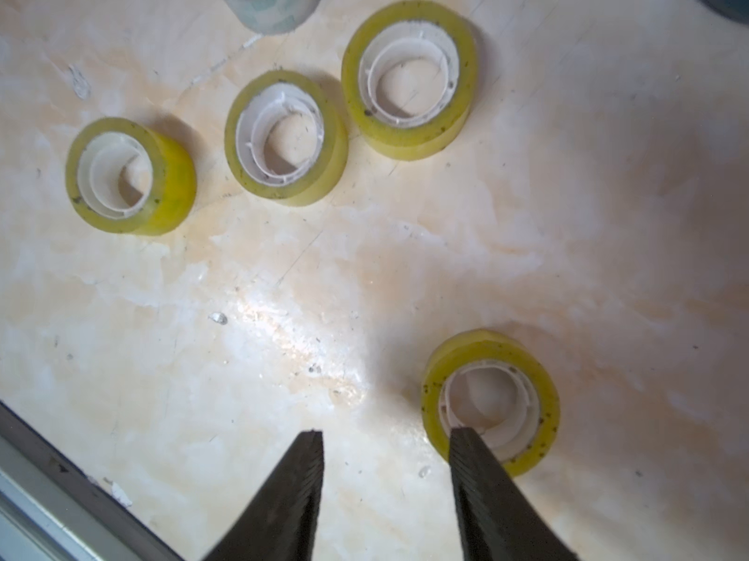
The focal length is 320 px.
Question: Tell me the sideways offset of the yellowish roll @ [412, 30] relative to the end effector.
Answer: right 0.4 in

Question: find the forward offset of the yellowish roll @ [412, 30] from the fingertips along the approach axis
Answer: 3.2 in

